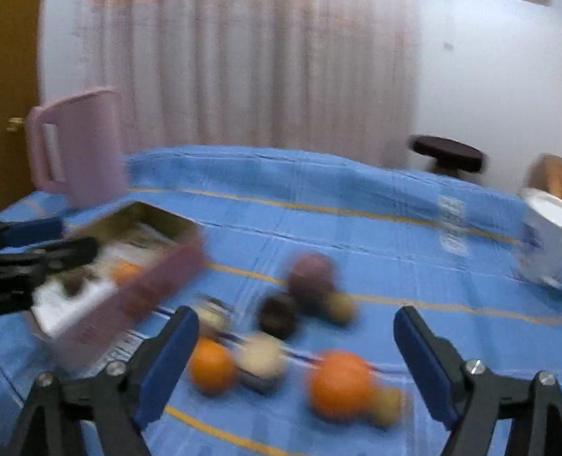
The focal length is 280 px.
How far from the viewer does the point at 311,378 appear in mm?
155

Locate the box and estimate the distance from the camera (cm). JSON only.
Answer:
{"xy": [128, 289], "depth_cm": 20.7}

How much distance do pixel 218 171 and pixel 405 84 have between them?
2222 mm

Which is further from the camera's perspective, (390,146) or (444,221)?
(390,146)

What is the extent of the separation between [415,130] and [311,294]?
2592mm

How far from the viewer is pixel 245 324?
0.738ft

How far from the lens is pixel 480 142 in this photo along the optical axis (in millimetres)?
1906

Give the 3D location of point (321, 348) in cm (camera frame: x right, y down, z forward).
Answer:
(3.1, 9.4, 20.4)

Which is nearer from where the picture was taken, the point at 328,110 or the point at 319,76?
the point at 319,76

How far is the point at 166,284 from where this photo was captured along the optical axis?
0.803 ft

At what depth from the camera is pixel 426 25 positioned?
5.780 feet

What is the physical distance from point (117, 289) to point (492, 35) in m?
2.765

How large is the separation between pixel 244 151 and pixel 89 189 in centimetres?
29.6

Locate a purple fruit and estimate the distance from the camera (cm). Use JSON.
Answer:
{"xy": [311, 275], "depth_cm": 22.0}

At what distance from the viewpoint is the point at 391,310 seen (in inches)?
9.18

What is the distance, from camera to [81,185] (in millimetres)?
412

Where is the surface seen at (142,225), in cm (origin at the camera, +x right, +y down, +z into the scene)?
(-19.1, -0.4, 35.6)

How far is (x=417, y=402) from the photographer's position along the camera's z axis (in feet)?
0.498

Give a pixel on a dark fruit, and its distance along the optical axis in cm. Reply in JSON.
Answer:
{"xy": [279, 314], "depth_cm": 20.8}

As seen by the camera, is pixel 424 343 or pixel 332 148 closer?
pixel 424 343
